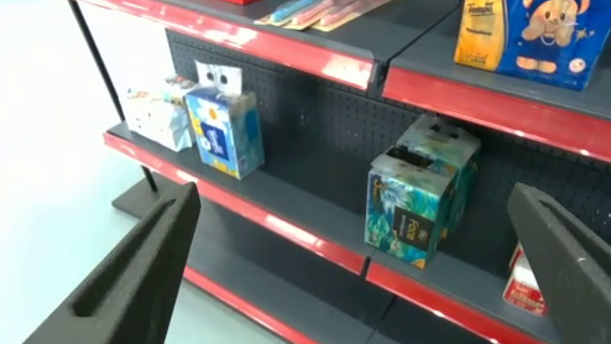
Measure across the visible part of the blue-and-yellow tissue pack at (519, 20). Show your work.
Actual size ~ 15.4 cm
Edges: (463, 9), (606, 37)
Apparent size = sqrt((606 - 463)**2 + (37 - 9)**2) = 146 px
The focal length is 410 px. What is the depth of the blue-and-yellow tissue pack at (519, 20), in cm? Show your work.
Depth = focal length * actual size / apparent size = 410 * 15.4 / 146 = 43.2 cm
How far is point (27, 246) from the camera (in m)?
1.44
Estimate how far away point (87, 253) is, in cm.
141.8
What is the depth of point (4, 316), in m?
1.25
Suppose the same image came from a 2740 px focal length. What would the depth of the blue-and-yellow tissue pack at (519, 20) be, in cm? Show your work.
Depth = focal length * actual size / apparent size = 2740 * 15.4 / 146 = 289.0 cm
